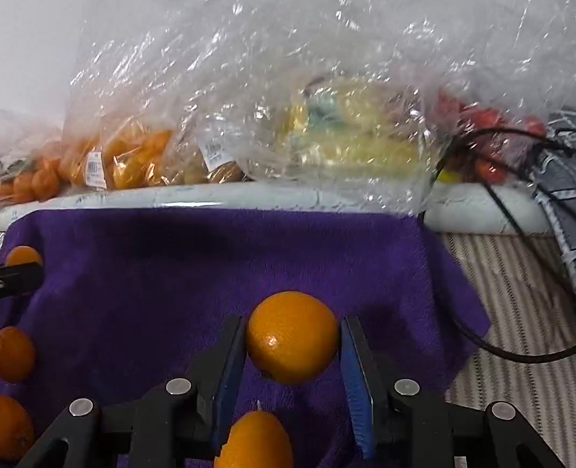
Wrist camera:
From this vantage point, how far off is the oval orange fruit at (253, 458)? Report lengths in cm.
10.2 centimeters
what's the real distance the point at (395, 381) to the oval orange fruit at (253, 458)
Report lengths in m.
0.066 meters
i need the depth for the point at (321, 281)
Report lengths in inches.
7.1 inches
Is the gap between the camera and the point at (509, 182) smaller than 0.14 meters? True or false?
false
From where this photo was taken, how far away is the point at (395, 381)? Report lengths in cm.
7.7 centimeters
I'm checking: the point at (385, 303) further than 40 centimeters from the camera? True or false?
false
